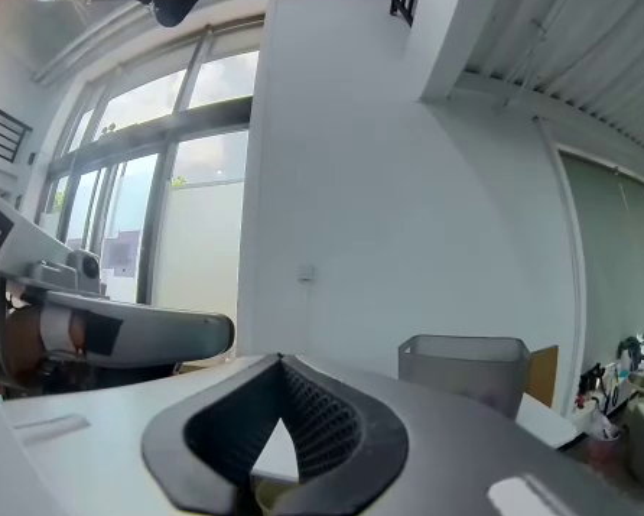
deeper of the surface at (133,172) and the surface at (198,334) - The surface at (133,172).
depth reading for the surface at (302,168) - 120 cm.
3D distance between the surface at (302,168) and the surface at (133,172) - 180 cm.
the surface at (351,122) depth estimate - 124 cm.
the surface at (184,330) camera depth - 10 cm.
